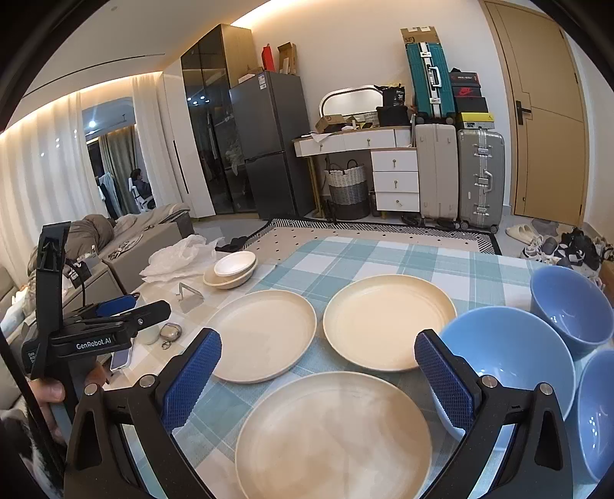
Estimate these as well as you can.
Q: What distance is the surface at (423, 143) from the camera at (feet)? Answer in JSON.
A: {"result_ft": 4.9}
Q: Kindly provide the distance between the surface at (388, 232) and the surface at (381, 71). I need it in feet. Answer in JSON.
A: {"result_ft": 5.4}
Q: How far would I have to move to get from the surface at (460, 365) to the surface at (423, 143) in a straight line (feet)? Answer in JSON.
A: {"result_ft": 6.1}
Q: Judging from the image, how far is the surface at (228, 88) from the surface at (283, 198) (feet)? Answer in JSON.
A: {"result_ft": 5.0}
